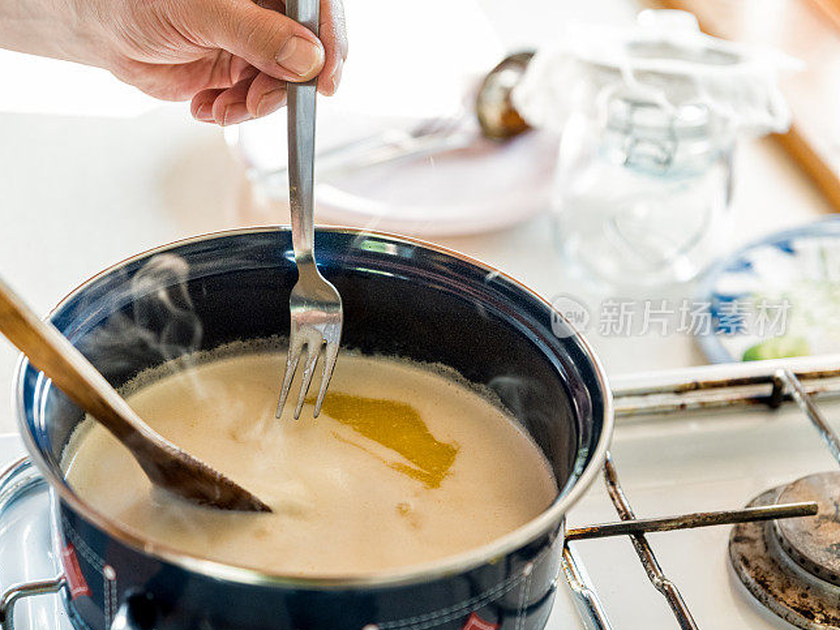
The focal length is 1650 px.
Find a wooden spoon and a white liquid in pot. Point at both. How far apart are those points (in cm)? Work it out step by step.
Wooden spoon: at (82, 378), depth: about 61.4 cm
White liquid in pot: at (325, 466), depth: about 74.2 cm
Difference across the image: about 10.1 cm
Depth difference = 74.2 - 61.4 = 12.8 cm
Total distance = sqrt(difference across the image^2 + depth difference^2) = sqrt(10.1^2 + 12.8^2) = 16.3 cm
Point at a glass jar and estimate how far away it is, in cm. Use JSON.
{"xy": [643, 191], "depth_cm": 103.5}
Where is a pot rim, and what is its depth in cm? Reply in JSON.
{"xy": [331, 581], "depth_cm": 56.7}
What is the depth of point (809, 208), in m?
1.054
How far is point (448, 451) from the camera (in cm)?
76.8
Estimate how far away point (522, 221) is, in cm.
101.6
